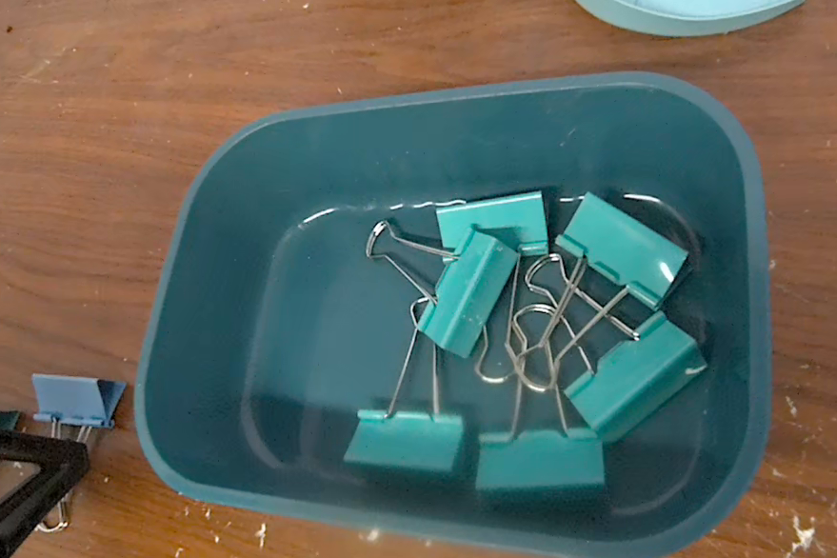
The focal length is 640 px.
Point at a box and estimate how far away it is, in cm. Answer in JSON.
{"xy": [746, 276], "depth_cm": 21.4}
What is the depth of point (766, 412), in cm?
19.2
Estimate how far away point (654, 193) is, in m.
0.285
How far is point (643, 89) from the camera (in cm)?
24.1
